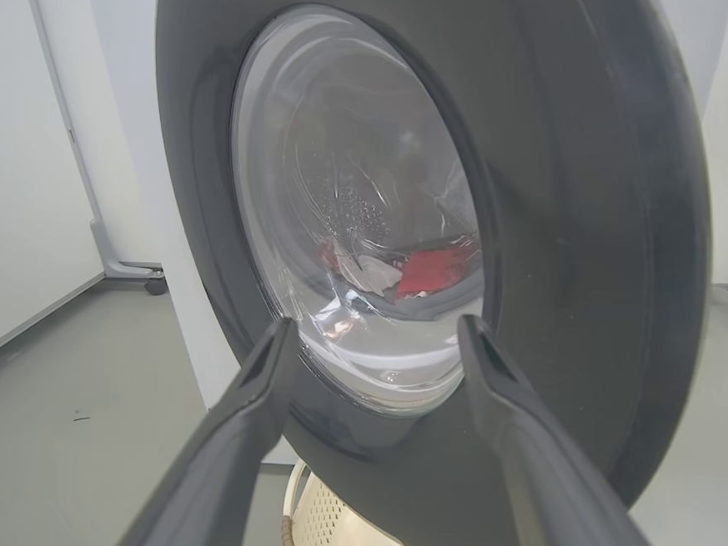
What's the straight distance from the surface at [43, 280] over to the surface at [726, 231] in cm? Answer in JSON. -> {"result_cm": 162.9}
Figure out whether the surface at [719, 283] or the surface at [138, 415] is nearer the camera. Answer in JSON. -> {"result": "surface at [138, 415]"}
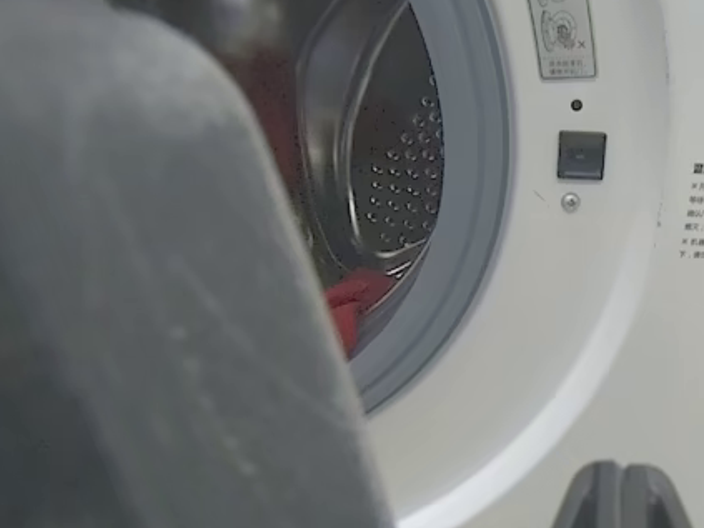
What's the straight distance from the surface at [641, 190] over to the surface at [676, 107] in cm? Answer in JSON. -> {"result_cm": 3.8}
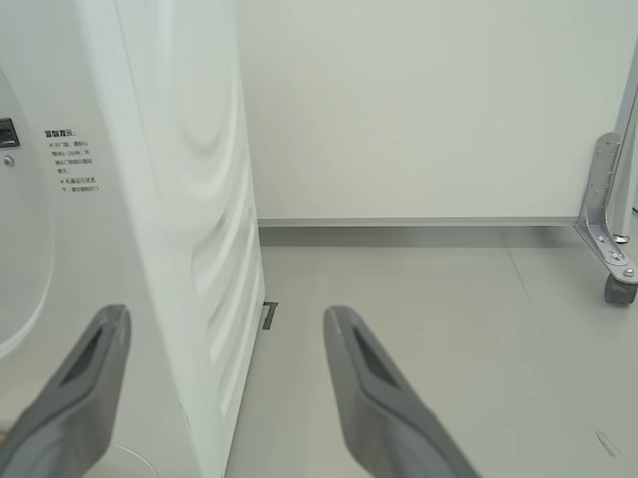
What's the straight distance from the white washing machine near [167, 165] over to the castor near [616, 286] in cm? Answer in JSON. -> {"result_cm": 77.0}
